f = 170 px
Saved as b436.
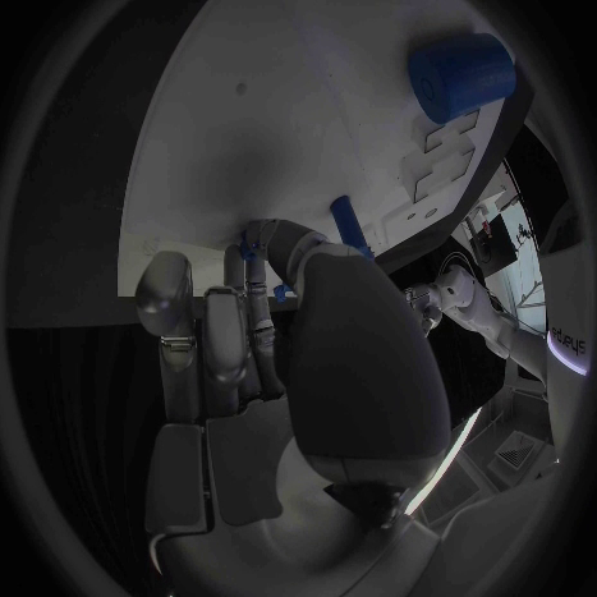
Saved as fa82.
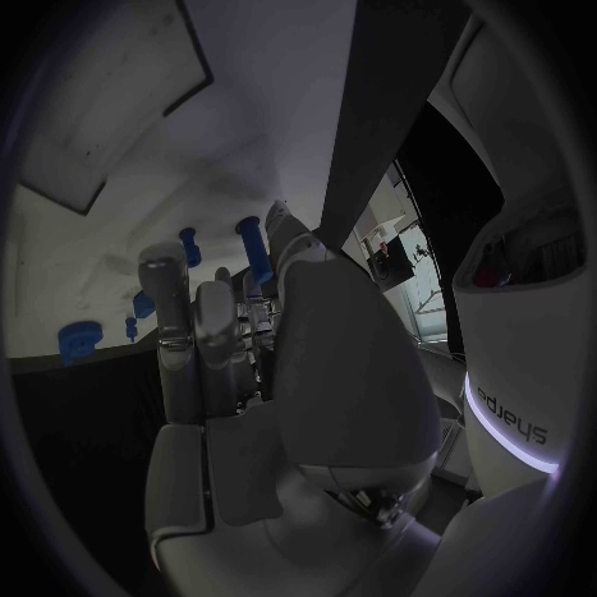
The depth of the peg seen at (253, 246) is 0.124m.
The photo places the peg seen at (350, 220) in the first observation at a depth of 0.113m.
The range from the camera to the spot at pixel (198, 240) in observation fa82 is 0.119m.
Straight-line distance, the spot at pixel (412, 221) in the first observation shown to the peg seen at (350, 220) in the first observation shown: 0.177m.
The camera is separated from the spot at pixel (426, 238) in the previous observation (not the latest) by 0.362m.
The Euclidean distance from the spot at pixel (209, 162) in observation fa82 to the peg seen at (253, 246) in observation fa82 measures 0.061m.
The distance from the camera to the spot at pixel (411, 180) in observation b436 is 0.116m.
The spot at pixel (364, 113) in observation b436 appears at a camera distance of 0.069m.
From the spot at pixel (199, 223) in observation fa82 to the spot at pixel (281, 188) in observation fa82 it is 0.062m.
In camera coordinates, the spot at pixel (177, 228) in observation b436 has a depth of 0.078m.
